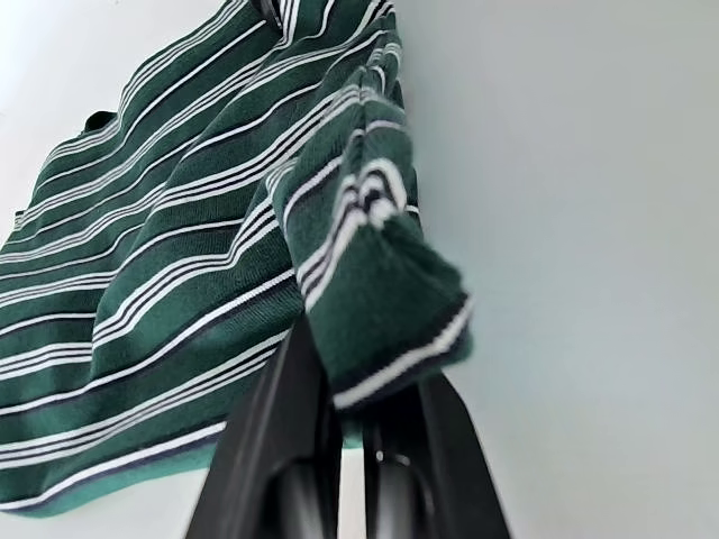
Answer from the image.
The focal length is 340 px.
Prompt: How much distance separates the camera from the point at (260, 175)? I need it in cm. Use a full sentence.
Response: The distance between the lens and the point at (260, 175) is 13cm.

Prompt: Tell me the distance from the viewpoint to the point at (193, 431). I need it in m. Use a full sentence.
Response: The camera is separated from the point at (193, 431) by 0.10m.

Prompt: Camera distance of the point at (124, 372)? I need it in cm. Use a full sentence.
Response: In camera coordinates, the point at (124, 372) has a depth of 12cm.

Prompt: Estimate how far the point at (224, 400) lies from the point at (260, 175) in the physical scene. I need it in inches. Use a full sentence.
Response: The straight-line distance between the point at (260, 175) and the point at (224, 400) is 3in.

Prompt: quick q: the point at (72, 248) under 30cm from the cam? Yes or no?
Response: yes

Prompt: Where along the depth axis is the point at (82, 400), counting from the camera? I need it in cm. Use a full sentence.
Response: The point at (82, 400) is at a depth of 13cm.

